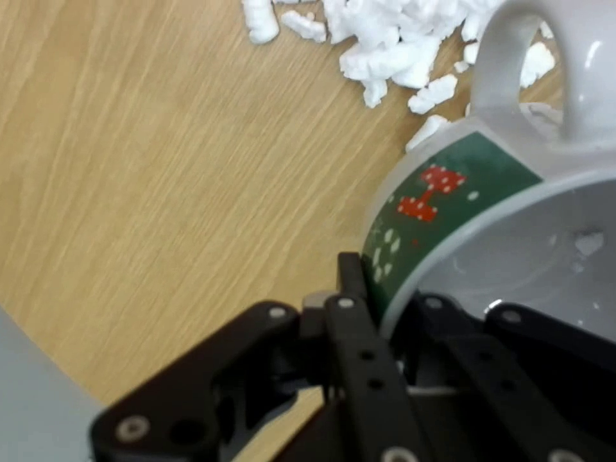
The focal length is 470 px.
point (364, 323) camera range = 11.8 centimeters.
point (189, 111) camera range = 30.6 centimeters.
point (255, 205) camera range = 33.5 centimeters.
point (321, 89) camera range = 29.0 centimeters.
